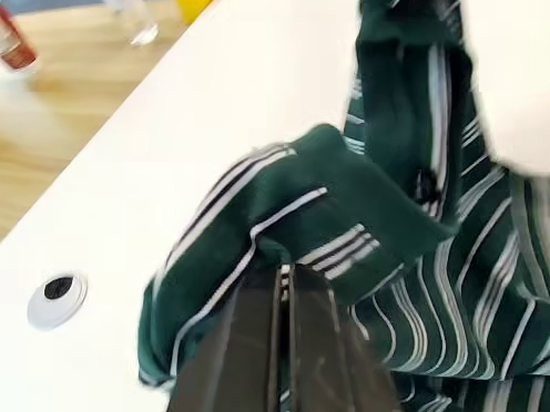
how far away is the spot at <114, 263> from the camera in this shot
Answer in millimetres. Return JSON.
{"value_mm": 319}
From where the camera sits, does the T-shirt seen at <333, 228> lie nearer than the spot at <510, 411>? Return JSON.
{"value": true}
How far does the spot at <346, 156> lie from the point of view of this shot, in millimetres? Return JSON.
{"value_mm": 108}
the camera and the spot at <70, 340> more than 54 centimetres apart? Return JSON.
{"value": false}
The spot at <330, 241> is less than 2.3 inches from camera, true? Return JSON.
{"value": false}
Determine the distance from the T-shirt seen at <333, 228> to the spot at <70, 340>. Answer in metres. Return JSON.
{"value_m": 0.281}
